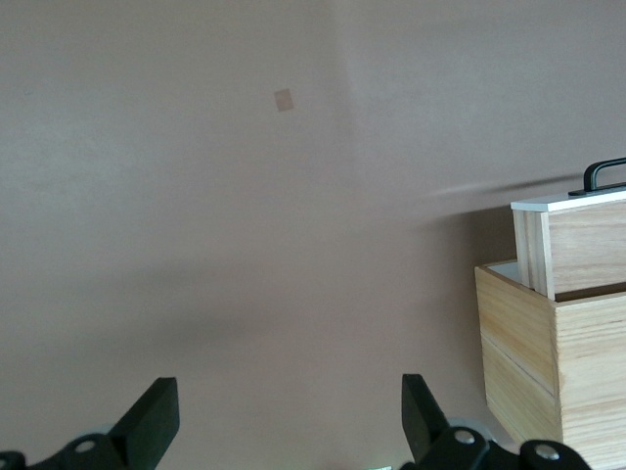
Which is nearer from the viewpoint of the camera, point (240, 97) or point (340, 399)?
point (240, 97)

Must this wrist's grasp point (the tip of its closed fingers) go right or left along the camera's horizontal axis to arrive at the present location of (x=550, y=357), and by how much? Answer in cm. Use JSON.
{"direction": "right", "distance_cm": 28.3}

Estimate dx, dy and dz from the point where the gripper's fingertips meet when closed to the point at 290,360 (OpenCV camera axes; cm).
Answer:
(-3.1, 13.7, 45.8)

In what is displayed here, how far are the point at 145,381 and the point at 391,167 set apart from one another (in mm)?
525

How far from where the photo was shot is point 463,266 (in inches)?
23.92

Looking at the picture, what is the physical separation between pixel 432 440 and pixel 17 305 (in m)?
0.698

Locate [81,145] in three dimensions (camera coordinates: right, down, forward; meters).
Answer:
(-0.347, -0.139, 0.556)

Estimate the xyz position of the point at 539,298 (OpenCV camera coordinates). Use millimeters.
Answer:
(265, 70, 447)

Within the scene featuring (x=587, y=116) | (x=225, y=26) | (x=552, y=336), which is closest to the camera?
(x=552, y=336)

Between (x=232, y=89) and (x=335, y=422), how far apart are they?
22.07 inches

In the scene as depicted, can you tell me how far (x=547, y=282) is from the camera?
0.441 metres

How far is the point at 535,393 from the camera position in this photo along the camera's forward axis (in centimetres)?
47.8

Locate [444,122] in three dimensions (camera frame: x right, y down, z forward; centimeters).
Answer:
(19.4, -17.6, 57.0)

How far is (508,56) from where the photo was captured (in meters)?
0.559

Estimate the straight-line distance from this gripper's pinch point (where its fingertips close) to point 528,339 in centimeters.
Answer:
42.5

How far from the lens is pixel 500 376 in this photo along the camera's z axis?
568mm

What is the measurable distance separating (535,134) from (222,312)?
0.562 m

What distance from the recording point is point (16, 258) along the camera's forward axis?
579 mm

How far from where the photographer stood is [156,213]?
0.576 m

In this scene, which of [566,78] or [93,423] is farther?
[93,423]

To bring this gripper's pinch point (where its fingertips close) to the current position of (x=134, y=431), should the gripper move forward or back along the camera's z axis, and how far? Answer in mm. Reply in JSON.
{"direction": "back", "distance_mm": 49}

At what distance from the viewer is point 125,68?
1.777ft

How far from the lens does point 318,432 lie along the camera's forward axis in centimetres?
64.5

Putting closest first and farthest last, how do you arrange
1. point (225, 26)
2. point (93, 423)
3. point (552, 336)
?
point (552, 336) → point (225, 26) → point (93, 423)

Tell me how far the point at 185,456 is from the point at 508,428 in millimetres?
527

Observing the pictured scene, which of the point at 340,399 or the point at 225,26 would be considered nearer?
the point at 225,26

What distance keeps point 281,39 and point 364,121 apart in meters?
0.168
